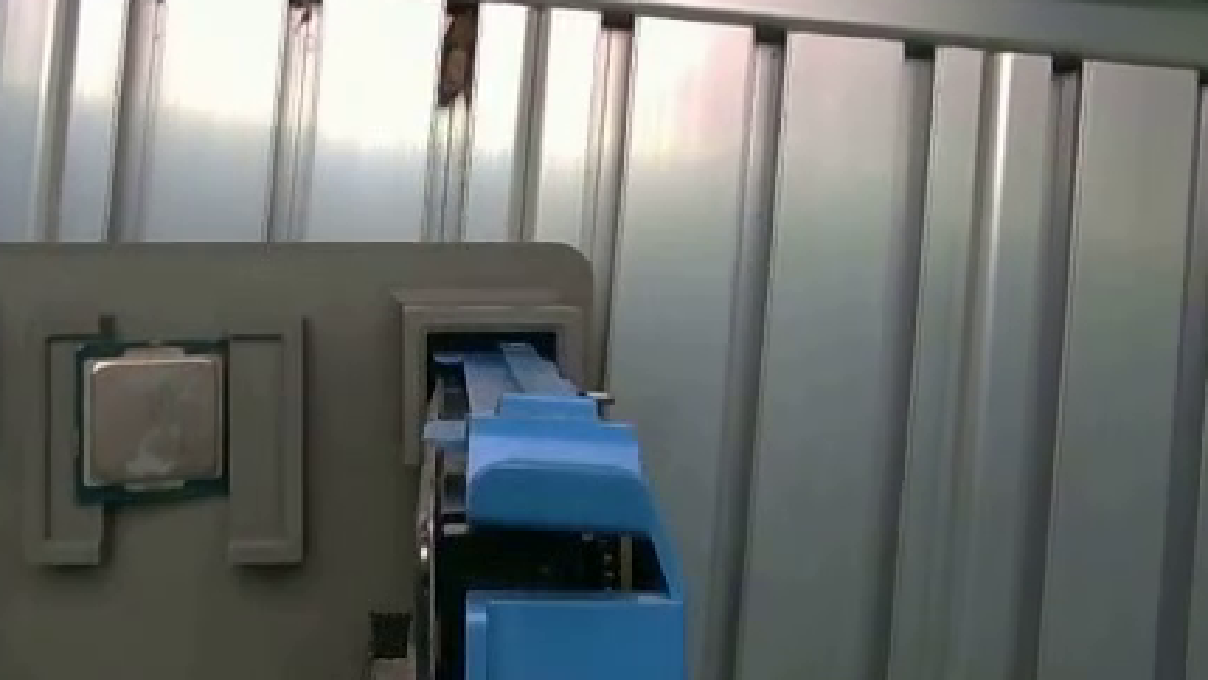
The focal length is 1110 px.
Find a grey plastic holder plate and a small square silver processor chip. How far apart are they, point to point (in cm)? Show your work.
Grey plastic holder plate: at (192, 616), depth ≈ 27.0 cm
Small square silver processor chip: at (150, 397), depth ≈ 26.3 cm
Difference across the image ≈ 5.5 cm
Depth difference = 27.0 − 26.3 = 0.7 cm
Total distance = √(difference across the image² + depth difference²) = √(5.5² + 0.7²) = 5.5 cm
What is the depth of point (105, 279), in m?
0.27
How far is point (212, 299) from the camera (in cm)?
27.1
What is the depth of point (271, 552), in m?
0.26
